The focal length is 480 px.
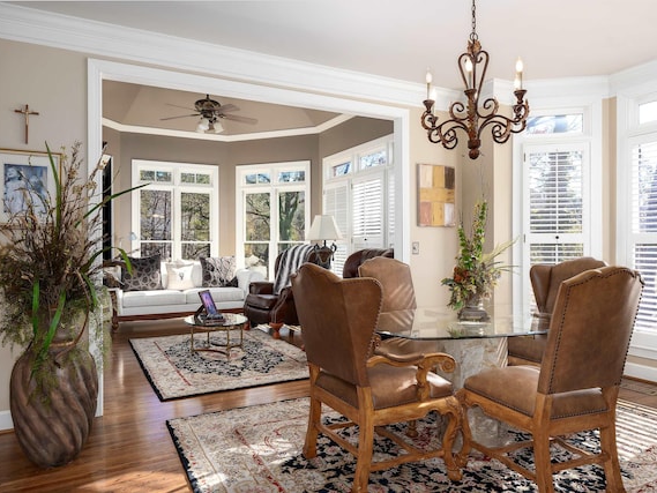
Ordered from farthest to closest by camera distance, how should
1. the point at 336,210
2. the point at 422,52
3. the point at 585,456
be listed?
the point at 336,210 → the point at 422,52 → the point at 585,456

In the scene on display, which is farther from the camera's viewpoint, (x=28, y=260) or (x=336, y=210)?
(x=336, y=210)

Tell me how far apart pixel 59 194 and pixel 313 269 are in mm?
1433

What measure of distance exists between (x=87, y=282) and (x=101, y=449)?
1.02m

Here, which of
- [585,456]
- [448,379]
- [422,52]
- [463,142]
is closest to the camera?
[585,456]

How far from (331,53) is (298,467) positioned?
3070 mm

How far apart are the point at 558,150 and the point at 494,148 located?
62cm

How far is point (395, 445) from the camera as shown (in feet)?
9.26

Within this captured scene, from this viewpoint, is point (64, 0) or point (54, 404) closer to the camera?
point (54, 404)

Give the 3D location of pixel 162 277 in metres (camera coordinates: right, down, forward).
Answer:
(-2.52, 0.47, 7.25)

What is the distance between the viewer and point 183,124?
7.90 meters

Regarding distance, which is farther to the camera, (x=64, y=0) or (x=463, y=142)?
(x=463, y=142)

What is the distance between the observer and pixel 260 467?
2.56 metres

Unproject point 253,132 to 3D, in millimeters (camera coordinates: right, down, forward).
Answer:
(-1303, -1981, 8309)

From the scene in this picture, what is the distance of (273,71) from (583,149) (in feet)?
10.0

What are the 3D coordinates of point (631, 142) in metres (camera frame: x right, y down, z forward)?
(2.79, -0.96, 4.46)

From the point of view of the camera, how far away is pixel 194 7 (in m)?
3.13

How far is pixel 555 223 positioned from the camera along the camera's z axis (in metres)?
4.73

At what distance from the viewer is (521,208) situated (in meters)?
4.79

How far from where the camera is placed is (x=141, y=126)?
7.87m

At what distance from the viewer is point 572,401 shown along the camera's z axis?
2136 millimetres

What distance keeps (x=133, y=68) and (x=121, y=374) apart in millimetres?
2647

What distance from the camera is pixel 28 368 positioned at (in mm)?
2556
